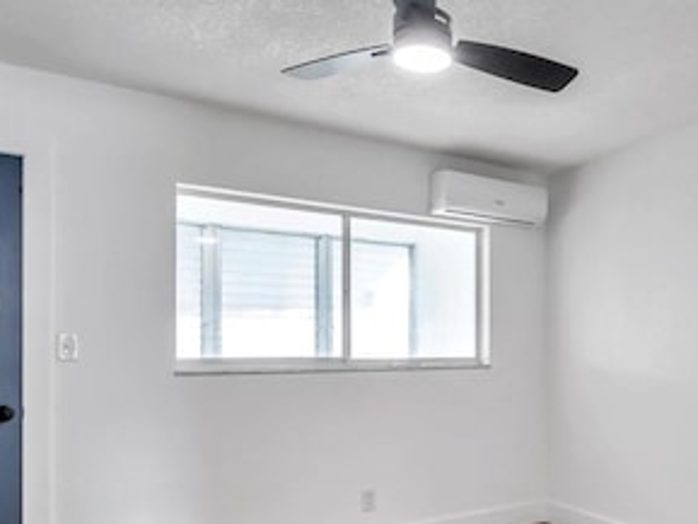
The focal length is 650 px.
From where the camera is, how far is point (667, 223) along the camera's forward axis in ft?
11.2

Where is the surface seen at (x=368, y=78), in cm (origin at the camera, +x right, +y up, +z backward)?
(12, 81, -311)

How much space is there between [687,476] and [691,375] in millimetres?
558

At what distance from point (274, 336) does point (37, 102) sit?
1.49 meters

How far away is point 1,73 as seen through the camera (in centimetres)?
330

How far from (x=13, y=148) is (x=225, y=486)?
1802mm

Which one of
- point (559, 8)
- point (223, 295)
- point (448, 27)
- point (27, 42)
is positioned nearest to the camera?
point (448, 27)

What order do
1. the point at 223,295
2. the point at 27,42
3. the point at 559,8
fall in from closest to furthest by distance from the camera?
the point at 559,8, the point at 27,42, the point at 223,295

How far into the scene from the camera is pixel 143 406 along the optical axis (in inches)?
132

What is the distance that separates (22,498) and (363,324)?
184 centimetres

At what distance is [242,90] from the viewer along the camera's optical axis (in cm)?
336

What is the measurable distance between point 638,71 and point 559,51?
1.39 ft

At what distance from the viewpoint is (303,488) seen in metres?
3.56

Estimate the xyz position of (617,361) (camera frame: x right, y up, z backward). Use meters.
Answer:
(1.63, -0.60, -3.67)

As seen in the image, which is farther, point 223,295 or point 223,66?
point 223,295

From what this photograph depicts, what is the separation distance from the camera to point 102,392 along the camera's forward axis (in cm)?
328

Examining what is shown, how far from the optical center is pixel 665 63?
8.77 feet

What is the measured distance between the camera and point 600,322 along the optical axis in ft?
12.6

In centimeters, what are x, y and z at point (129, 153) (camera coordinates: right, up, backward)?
(-98, 49, -347)

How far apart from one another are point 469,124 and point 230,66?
1.25 meters

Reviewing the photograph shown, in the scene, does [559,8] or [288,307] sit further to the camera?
[288,307]

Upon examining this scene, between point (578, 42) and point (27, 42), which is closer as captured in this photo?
point (578, 42)

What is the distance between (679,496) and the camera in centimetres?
314
